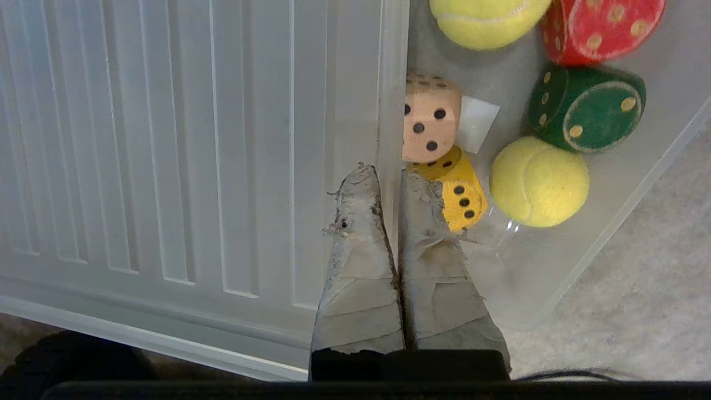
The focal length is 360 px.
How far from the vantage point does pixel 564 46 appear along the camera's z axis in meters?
0.20

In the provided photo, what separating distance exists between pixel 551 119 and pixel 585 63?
0.04 metres

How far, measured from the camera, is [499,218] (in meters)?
0.33

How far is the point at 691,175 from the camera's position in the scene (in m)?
0.30

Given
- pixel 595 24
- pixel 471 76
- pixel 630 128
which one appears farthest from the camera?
pixel 471 76

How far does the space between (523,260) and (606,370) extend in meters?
0.26

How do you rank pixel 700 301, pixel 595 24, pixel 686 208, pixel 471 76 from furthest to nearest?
pixel 700 301
pixel 686 208
pixel 471 76
pixel 595 24

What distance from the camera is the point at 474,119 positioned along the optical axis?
0.916 feet

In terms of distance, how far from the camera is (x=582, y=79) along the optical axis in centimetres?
21.3

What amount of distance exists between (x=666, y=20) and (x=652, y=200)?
165 mm

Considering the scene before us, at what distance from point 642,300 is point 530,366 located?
0.15 metres

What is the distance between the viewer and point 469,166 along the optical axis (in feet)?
0.83

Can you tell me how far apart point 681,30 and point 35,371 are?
2.093 ft

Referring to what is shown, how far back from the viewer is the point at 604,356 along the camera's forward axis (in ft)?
1.41

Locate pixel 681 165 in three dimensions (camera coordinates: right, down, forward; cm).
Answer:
(27.3, -3.2, 29.2)

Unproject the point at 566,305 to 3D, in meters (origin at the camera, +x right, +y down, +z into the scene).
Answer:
(0.233, 0.112, 0.388)

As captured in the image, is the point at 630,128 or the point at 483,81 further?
the point at 483,81

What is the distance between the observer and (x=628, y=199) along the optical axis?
0.23 m

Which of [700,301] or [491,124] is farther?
[700,301]

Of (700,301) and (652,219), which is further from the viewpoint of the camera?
(700,301)

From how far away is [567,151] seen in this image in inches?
9.39

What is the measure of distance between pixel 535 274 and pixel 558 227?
0.05 metres

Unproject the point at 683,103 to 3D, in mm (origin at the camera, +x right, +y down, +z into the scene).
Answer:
(191, -58, 202)
